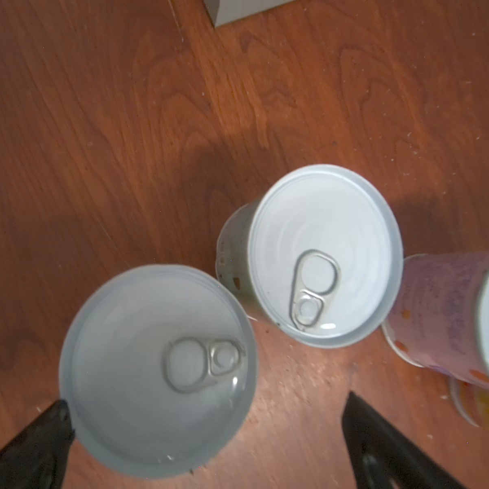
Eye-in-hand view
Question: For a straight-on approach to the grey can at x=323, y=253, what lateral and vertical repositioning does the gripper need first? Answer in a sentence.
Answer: Move the gripper 5 cm to the right and 3 cm up.

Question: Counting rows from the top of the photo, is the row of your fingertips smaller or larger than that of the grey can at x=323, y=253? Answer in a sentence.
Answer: The row number is larger for the fingertips.

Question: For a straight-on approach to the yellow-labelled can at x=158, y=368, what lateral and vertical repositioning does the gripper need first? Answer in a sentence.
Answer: Move the gripper 2 cm to the left and 0 cm up.

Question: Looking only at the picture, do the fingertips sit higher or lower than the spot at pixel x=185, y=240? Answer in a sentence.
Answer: The fingertips are lower in the picture.

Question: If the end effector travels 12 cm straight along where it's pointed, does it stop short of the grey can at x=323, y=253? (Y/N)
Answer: N

